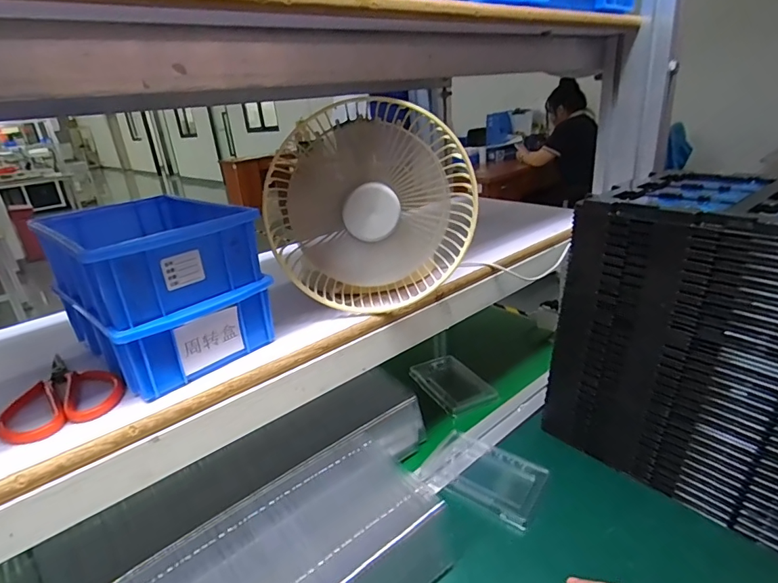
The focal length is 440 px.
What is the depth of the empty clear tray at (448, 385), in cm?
71.1
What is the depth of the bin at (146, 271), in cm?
39.7
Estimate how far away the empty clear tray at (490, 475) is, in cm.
53.8
